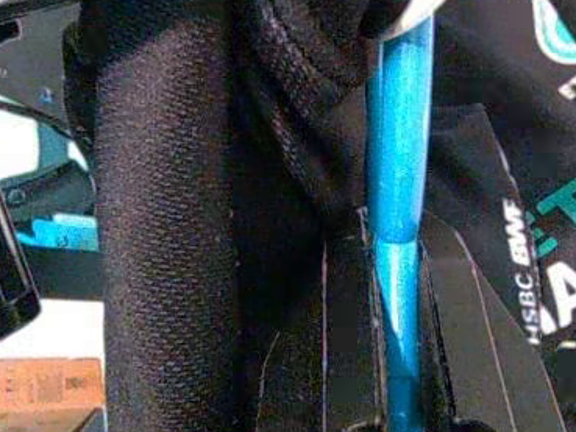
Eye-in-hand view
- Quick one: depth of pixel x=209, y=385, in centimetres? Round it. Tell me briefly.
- Somewhere near 8 cm.
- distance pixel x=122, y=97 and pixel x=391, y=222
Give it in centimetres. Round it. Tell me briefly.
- ~4 cm
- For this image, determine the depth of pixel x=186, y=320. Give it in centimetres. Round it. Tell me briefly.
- Roughly 8 cm.
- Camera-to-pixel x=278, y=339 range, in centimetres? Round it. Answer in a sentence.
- The depth is 8 cm.
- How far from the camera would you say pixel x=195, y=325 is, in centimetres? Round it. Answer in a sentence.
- Pixel x=195, y=325 sits about 8 cm away.
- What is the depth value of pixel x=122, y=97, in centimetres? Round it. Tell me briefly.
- Approximately 7 cm.
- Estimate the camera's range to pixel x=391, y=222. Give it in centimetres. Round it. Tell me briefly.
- Around 9 cm.
